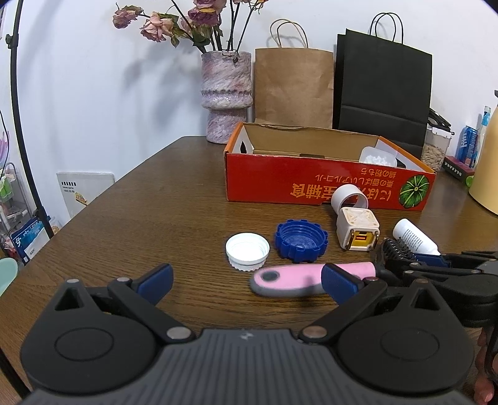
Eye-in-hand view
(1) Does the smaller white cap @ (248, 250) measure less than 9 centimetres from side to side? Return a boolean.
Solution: true
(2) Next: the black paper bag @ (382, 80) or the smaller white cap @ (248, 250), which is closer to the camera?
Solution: The smaller white cap, I think.
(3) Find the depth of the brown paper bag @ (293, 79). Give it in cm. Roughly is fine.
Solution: Depth: 52 centimetres.
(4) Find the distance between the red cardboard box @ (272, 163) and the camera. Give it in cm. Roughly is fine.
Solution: 29 centimetres or so.
